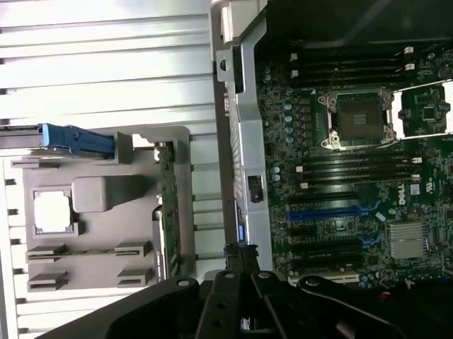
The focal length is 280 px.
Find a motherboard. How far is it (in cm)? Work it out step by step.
Location: (361, 191)
Endpoints: (354, 48), (354, 283)
Span in the image = 283 - 48 = 235 px
Actual span ≈ 29.4 cm
Depth = focal length × actual span / span in the image = 280 × 29.4 / 235 = 35.0 cm
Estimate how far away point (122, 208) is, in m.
0.361
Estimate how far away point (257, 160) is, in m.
0.201
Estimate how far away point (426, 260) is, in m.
0.356
